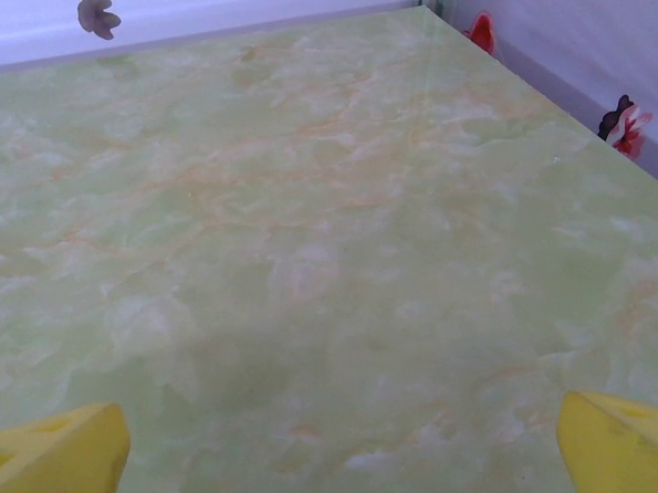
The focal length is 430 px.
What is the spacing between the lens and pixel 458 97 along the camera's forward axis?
30.2 centimetres

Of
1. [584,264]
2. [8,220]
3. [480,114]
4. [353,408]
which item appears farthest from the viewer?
[480,114]

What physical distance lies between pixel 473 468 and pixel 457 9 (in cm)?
43.3

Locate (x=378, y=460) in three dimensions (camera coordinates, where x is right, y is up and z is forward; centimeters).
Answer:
(1.7, -7.3, 14.5)

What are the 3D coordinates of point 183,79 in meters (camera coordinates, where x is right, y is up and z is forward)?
(-0.112, 0.128, 0.329)

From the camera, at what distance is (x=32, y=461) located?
0.07 m

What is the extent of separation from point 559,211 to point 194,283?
0.614ft

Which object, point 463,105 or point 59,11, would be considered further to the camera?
point 59,11

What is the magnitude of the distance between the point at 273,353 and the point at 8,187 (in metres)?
0.19

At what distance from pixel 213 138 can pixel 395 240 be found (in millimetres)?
139

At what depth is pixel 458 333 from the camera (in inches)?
6.94

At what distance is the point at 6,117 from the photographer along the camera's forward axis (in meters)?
0.30

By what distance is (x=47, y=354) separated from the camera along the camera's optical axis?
0.17 meters

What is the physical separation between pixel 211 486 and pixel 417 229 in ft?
0.47

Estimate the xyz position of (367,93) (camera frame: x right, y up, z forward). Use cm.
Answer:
(2.8, 10.9, 30.8)

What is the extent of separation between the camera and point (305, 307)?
187 millimetres

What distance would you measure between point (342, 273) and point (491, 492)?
103mm

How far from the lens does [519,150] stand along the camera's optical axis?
0.848ft

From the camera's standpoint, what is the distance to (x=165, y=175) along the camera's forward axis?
0.822 ft

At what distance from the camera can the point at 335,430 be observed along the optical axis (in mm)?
151

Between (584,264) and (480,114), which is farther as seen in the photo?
(480,114)

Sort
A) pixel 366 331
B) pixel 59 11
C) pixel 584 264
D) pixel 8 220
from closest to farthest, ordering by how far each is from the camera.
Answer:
pixel 366 331, pixel 584 264, pixel 8 220, pixel 59 11

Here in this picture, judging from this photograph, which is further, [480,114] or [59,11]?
[59,11]
